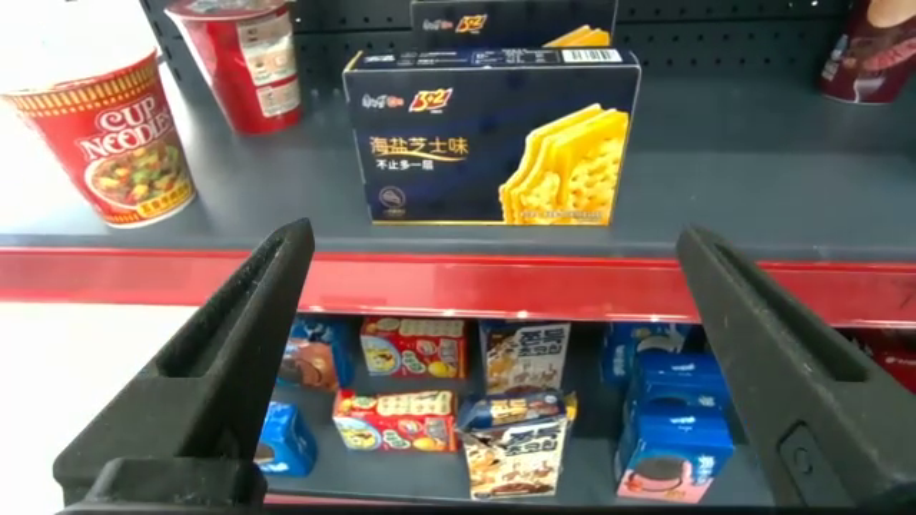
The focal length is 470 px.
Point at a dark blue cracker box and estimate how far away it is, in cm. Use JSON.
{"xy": [455, 23], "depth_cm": 37.7}
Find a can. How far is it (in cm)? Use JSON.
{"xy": [236, 30], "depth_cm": 37.7}
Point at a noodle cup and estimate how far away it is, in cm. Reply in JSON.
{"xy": [100, 116], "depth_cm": 28.2}
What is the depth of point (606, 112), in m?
0.26
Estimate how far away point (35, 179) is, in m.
0.39
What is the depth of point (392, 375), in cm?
69.6
